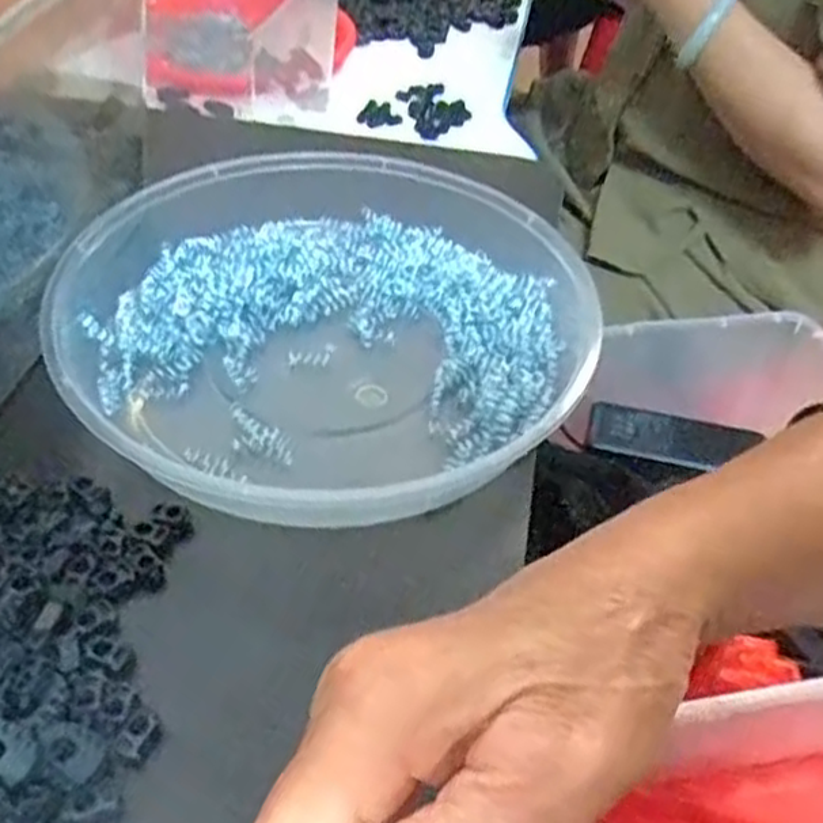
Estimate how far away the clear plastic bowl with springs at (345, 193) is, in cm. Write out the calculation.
Endpoints: (38, 338), (601, 338)
Physical span ≈ 25.6 cm
Span in the image = 601 - 38 = 563 px
Focal length ≈ 870 px
Distance from the camera = focal length * physical span / span in the image = 870 * 25.6 / 563 = 39.6 cm
